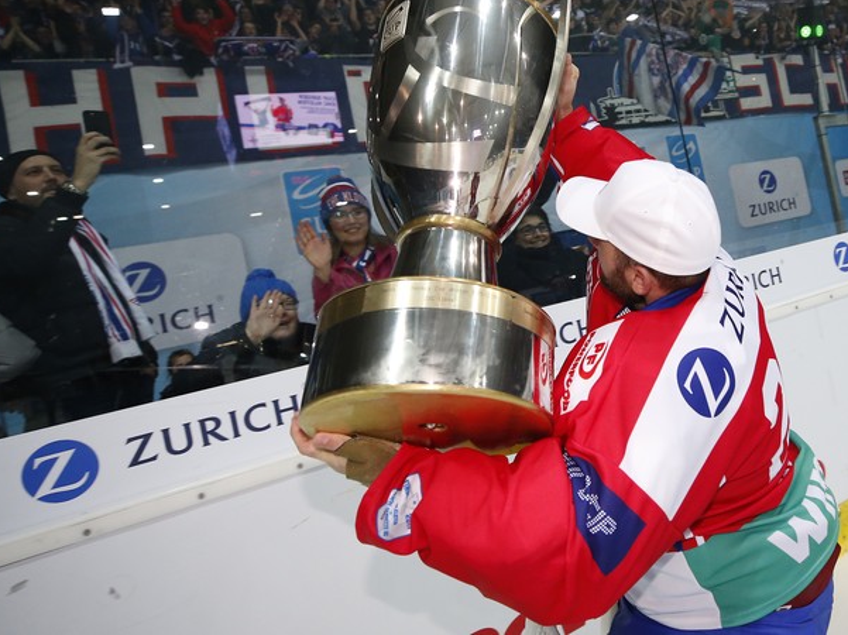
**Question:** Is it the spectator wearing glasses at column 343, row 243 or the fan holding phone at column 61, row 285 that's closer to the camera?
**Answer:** the fan holding phone

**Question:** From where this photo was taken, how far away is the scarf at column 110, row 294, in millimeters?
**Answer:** 2897 mm

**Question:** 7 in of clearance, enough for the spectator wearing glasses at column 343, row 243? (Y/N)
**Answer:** N

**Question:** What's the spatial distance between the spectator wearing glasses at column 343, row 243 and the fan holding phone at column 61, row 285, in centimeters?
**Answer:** 106.6 cm

